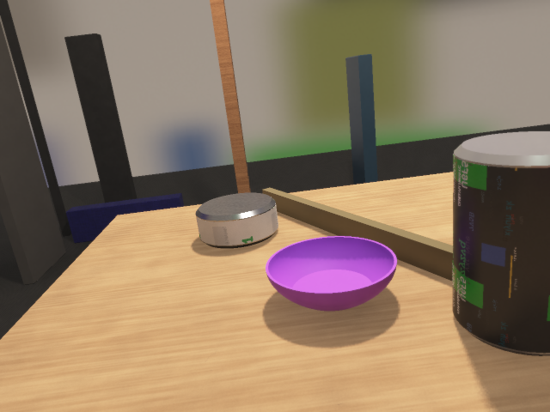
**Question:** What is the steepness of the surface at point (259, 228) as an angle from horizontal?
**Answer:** Approx. 90 deg.

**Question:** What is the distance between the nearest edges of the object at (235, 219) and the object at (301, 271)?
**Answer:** Approx. 0.081 m.

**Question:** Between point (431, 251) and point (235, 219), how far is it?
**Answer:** Approx. 0.182 m.

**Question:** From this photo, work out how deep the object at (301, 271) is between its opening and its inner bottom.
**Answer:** Approx. 0.022 m.

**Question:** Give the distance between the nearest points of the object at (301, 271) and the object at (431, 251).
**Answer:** Approx. 0.031 m.

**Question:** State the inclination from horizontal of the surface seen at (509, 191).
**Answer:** Approx. 90 deg.

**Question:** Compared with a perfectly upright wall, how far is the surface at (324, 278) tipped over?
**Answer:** Approx. 90 deg.

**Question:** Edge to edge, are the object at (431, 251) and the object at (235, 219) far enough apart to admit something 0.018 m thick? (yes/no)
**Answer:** Yes.

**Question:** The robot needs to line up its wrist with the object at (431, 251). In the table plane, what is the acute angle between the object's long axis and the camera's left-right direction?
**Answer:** Approx. 59 deg.

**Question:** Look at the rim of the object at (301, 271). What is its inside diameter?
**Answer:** Approx. 0.089 m.

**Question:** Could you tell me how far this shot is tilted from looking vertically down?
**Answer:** Approx. 73 deg.

